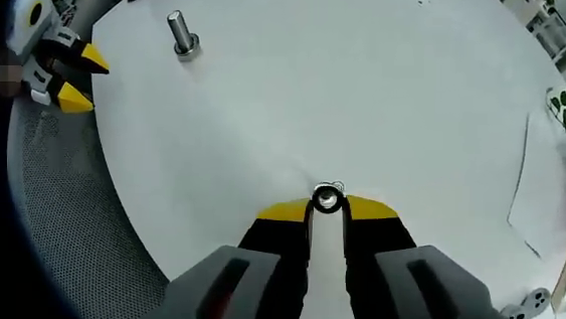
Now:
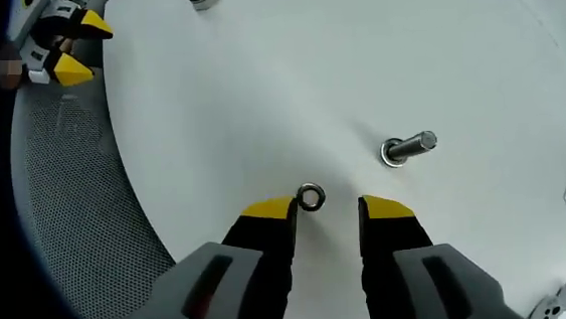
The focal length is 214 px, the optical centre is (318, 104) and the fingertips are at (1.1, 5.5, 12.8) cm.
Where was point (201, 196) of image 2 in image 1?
[187, 221]
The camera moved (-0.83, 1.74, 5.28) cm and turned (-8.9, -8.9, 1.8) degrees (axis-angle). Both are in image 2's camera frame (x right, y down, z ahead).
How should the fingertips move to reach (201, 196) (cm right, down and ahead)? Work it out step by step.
Match in image 1: (187, 221)
Lens distortion: too large to triangulate
Depth by eye ~ 13.5 cm
Right of the camera ~ -9.0 cm
Down from the camera ~ 7.1 cm
From the fingertips = (right, down, depth) - fingertips = (-9.0, 7.1, 13.5) - (1.1, 5.5, 12.8) = (-10.1, 1.6, 0.7) cm
Is that point where the fingertips would close? no
